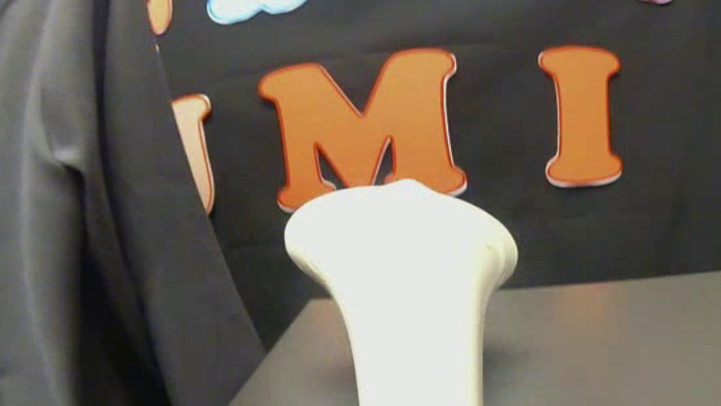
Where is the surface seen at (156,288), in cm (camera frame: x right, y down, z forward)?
(-12.2, 5.2, 23.1)

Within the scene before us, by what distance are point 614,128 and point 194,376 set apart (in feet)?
2.98

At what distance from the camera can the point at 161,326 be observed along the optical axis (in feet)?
0.76

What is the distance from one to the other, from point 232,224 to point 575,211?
2.529 ft

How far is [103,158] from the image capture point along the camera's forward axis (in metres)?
0.20

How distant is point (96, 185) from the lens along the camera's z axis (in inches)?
7.28

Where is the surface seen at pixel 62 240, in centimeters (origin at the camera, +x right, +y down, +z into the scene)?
(-14.0, 1.2, 16.6)

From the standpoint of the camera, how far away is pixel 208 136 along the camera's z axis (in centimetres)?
93.2

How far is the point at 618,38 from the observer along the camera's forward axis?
75.5 centimetres

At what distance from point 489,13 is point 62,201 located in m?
0.86

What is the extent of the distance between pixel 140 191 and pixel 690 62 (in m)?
1.06

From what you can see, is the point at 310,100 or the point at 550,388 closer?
the point at 550,388

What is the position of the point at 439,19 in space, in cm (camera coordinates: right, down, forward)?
(14.4, -44.2, 81.2)

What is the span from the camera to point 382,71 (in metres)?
0.85

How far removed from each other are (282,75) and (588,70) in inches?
25.11

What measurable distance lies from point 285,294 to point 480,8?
33.63 inches

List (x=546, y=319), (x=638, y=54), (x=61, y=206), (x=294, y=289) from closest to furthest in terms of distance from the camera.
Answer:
1. (x=61, y=206)
2. (x=546, y=319)
3. (x=638, y=54)
4. (x=294, y=289)

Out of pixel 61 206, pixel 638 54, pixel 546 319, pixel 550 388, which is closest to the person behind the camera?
pixel 61 206

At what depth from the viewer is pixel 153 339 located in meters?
0.23

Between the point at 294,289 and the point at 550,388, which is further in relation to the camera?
the point at 294,289

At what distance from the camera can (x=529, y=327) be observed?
30.6cm

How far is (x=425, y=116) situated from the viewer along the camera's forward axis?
864mm

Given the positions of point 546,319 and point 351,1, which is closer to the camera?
point 546,319
